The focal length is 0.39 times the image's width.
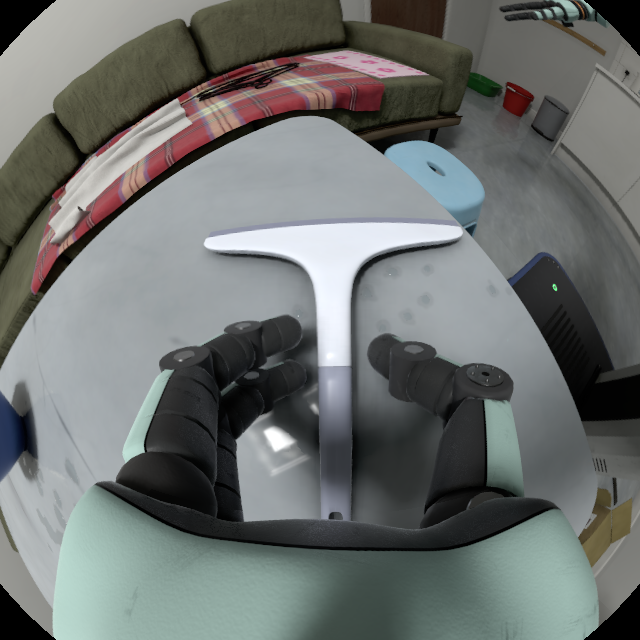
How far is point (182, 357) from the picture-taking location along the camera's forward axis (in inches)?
3.51

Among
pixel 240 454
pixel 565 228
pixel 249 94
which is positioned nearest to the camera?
pixel 240 454

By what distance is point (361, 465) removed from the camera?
15.9 centimetres

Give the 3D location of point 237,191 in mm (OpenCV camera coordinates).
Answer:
(-95, -148, 251)

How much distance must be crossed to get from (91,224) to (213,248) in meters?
0.632

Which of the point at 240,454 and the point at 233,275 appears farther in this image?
the point at 233,275

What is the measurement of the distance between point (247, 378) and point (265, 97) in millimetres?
811

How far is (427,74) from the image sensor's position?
55.1 centimetres

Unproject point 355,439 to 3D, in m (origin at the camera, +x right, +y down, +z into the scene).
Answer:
(0.026, 0.086, 0.165)

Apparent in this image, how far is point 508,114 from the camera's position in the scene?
3.844 feet

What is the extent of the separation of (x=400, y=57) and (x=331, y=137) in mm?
1026

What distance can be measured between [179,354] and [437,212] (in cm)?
25.0

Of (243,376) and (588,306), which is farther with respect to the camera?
(588,306)

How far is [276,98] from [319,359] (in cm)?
76.5

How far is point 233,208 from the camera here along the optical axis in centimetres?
24.2

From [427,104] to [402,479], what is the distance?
1.117 meters

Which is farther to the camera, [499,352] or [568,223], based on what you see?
[568,223]

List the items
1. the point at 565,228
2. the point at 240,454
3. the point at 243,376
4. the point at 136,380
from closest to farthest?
the point at 243,376, the point at 240,454, the point at 136,380, the point at 565,228

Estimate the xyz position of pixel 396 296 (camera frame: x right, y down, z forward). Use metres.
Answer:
(0.062, -0.019, 0.195)

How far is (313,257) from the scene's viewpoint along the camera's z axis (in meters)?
0.188

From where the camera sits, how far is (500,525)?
2.2 centimetres

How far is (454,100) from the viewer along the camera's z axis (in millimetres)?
639

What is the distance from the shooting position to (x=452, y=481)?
47 millimetres
